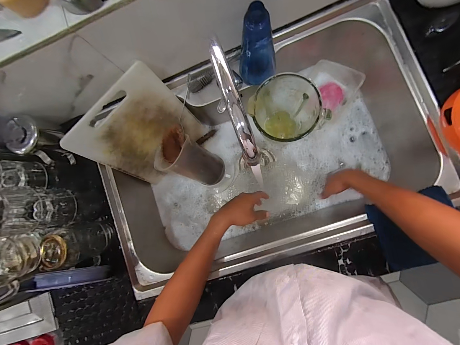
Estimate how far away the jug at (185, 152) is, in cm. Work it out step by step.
Edges: (156, 151), (225, 174)
Actual span ≈ 21.2 cm
Span in the image = √((225 - 156)² + (174 - 151)²) = 73 px
Focal length ≈ 210 px
Distance from the camera = focal length × actual span / span in the image = 210 × 21.2 / 73 = 61.0 cm
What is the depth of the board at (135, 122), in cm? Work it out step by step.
Edges: (147, 66), (64, 149)
Actual span ≈ 30.9 cm
Span in the image = √((147 - 64)² + (149 - 66)²) = 117 px
Distance from the camera = focal length × actual span / span in the image = 210 × 30.9 / 117 = 55.5 cm
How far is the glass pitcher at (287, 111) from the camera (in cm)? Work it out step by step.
Edges: (248, 113), (326, 114)
Actual span ≈ 20.0 cm
Span in the image = √((326 - 248)² + (114 - 113)²) = 78 px
Distance from the camera = focal length × actual span / span in the image = 210 × 20.0 / 78 = 53.8 cm
